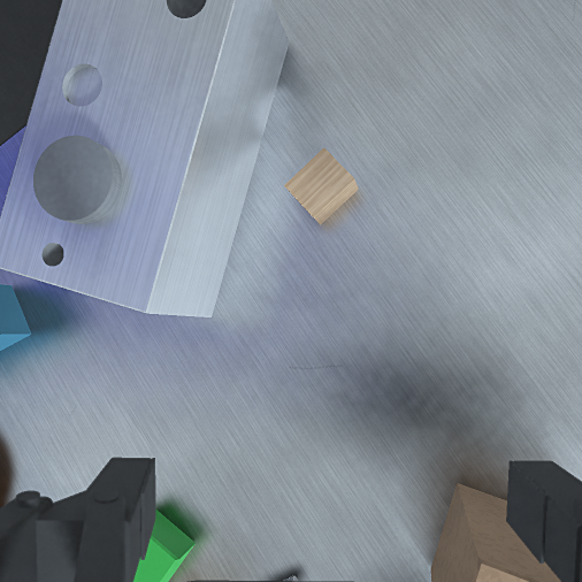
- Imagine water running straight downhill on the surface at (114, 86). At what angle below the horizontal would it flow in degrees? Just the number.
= 0
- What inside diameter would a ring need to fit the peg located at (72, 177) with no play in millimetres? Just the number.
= 29
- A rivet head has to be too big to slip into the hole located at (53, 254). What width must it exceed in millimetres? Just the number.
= 8
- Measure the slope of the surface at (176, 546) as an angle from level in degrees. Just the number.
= 90
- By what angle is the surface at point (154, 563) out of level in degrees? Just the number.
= 0
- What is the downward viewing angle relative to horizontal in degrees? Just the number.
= 80
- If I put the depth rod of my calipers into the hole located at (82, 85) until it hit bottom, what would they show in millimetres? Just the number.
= 3
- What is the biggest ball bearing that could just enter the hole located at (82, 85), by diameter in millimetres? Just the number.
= 15
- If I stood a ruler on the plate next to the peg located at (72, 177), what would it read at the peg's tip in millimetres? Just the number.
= 8
